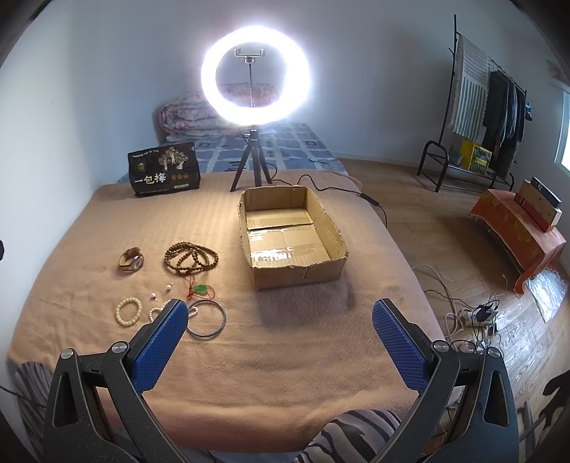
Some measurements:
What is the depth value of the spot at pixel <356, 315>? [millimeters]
336 millimeters
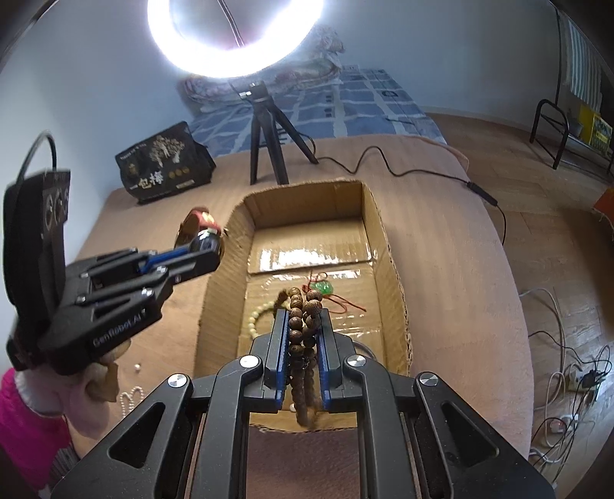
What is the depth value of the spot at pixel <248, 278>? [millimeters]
293 millimeters
